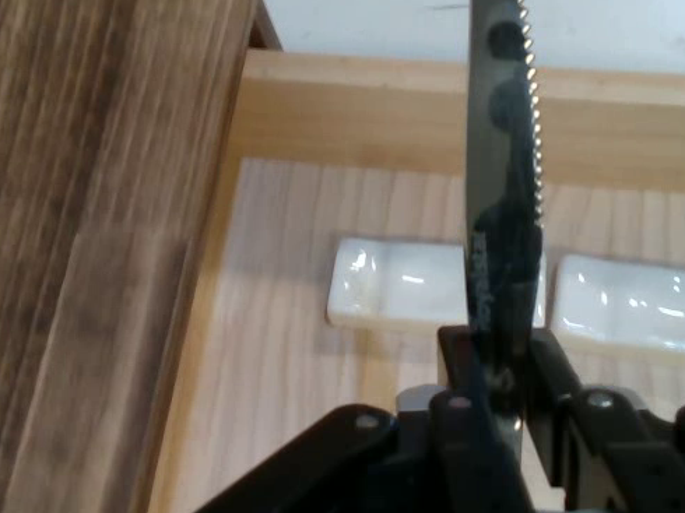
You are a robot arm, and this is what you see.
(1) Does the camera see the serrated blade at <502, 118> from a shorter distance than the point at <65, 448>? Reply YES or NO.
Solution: YES
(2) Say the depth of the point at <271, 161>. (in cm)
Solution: 46.6 centimeters, roughly.
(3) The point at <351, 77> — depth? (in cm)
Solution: The depth is 37.3 centimeters.
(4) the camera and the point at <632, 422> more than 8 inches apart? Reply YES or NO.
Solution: NO
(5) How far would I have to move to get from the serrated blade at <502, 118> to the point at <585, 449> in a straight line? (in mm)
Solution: Close to 60 millimeters.
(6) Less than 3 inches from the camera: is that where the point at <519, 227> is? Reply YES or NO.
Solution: NO
